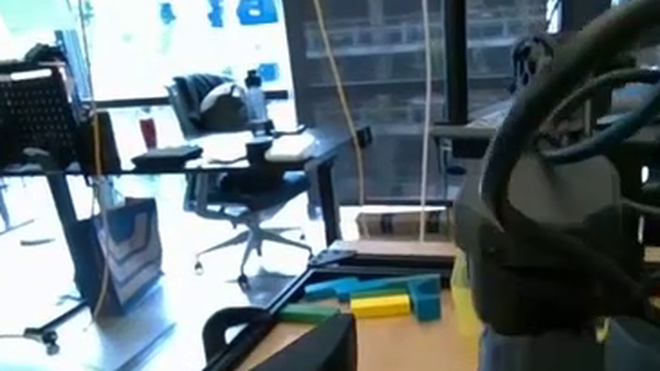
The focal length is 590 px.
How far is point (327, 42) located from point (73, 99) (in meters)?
1.580

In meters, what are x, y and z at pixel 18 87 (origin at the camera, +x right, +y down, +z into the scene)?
(-1.164, -0.362, 2.445)

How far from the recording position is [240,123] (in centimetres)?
310.7

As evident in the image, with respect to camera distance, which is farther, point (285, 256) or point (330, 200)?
point (285, 256)

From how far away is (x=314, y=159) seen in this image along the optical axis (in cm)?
217.8

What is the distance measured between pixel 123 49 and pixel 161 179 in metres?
0.924

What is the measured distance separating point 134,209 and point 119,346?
0.767 metres

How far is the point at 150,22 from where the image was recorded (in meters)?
3.886

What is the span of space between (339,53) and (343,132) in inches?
41.79

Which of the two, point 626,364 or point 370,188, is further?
point 370,188

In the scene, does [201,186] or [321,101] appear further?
[321,101]

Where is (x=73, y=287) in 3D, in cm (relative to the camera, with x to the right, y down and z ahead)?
(-137.1, 56.1, 333.1)

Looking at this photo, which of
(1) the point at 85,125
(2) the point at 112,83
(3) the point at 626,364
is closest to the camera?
(3) the point at 626,364

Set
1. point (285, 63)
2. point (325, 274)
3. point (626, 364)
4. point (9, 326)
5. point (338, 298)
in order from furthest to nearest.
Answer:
point (285, 63) > point (9, 326) > point (325, 274) > point (338, 298) > point (626, 364)

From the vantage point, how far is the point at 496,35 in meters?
3.178

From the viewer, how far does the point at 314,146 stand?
7.641ft

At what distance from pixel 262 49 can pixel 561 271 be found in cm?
370.2

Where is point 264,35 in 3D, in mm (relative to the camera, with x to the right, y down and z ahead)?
(-380, -905, 3752)

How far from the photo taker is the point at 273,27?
3727 mm

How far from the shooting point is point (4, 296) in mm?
3346

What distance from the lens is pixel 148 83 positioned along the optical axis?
3966mm

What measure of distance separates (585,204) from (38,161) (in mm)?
2567

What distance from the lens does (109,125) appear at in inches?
94.97
